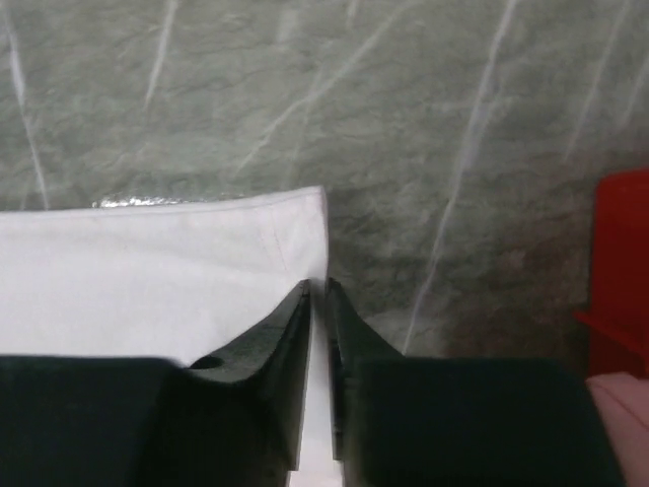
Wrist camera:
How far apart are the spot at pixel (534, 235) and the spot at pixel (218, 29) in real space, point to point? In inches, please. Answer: 6.7 in.
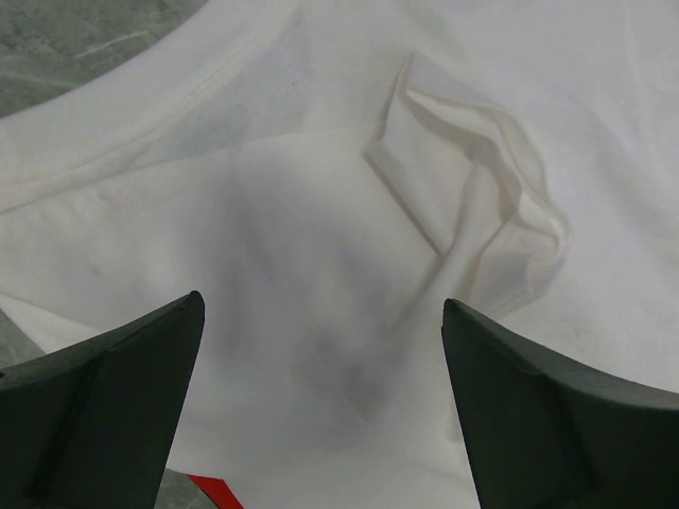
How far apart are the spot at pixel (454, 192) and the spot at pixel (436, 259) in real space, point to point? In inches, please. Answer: 1.5 in.
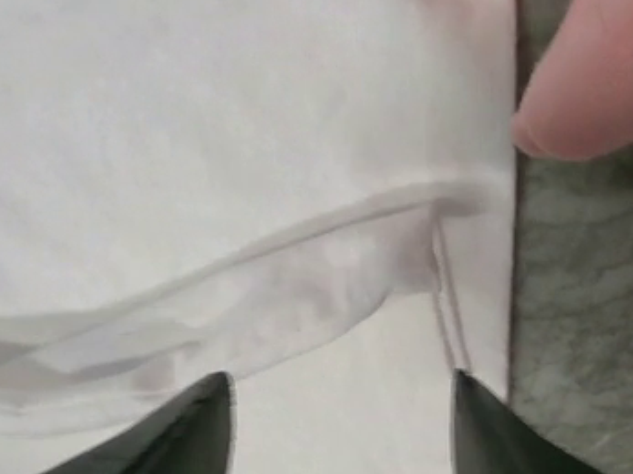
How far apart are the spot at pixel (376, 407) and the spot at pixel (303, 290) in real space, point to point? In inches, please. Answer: 1.9 in.
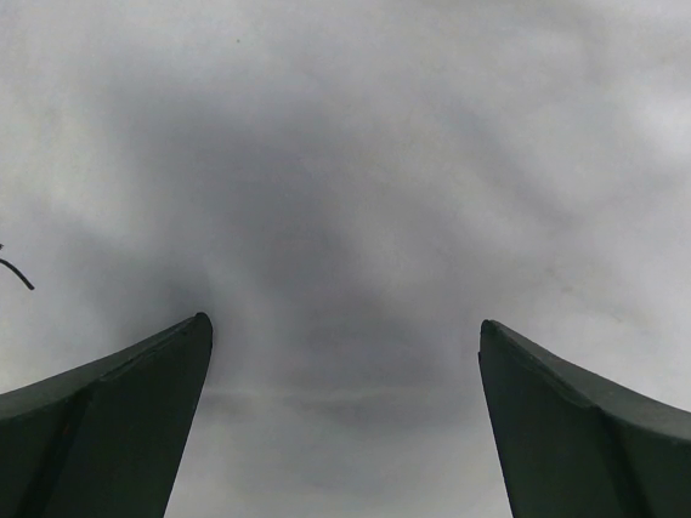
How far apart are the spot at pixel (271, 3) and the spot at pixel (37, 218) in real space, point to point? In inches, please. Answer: 3.4 in.
